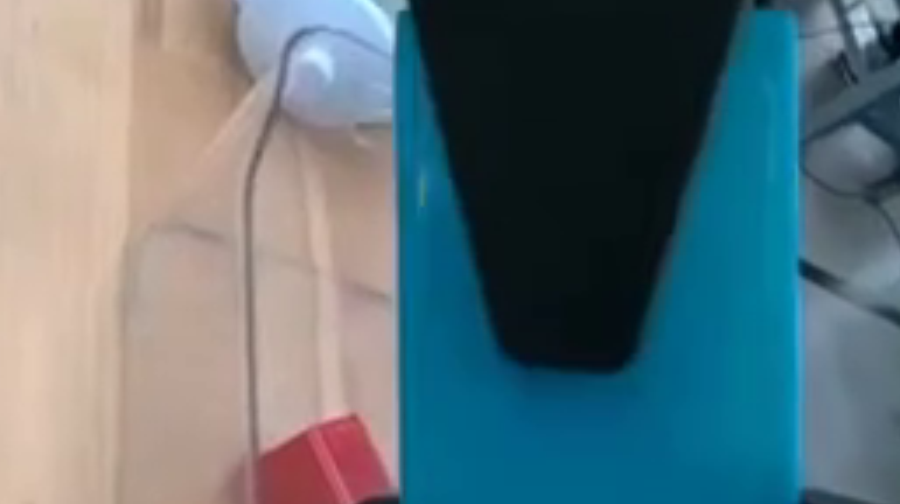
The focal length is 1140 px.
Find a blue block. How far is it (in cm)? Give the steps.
Position in the image: (600, 484)
Endpoints: (400, 373), (799, 368)
Size in pixels = √((799 − 400)² + (373 − 368)²) = 399 px
Real size ≈ 3.4 cm
Depth = focal length × real size ÷ size in pixels = 1140 × 3.4 ÷ 399 = 9.7 cm
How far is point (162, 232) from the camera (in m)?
0.42
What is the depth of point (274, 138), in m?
0.48
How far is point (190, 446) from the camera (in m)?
0.39
